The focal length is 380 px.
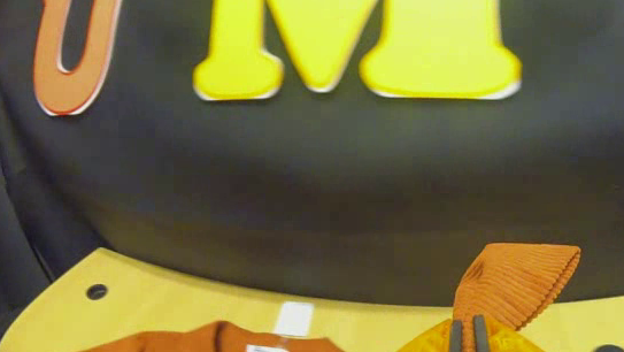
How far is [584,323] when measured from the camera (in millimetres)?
387

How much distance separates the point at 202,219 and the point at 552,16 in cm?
53.3

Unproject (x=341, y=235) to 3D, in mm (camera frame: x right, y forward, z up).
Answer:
(35, 467, -85)

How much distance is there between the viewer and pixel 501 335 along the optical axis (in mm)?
105

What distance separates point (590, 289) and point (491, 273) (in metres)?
0.440

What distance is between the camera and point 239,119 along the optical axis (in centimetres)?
43.6

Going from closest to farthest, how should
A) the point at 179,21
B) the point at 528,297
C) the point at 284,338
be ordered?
the point at 528,297, the point at 179,21, the point at 284,338

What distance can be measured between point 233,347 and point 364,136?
38.8 centimetres

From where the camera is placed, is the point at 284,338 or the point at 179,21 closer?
the point at 179,21

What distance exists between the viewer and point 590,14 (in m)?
0.263

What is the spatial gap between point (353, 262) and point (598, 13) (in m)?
0.464

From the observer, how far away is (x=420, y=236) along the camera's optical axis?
434 mm

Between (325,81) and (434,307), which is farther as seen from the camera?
(434,307)

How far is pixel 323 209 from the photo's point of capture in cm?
45.2

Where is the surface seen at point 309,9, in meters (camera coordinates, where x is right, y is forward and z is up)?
(-0.017, 0.363, 0.196)

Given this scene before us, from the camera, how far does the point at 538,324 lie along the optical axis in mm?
420

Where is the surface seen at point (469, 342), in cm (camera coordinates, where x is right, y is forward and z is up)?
(4.7, 10.6, -6.6)

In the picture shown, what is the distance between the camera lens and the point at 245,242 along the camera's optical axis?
20.92 inches

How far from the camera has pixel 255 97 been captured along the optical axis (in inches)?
16.48

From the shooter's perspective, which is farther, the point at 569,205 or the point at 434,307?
the point at 434,307

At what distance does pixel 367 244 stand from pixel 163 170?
1.019ft

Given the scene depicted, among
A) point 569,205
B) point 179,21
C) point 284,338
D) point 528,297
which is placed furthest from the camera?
point 284,338

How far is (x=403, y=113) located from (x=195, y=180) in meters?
0.299
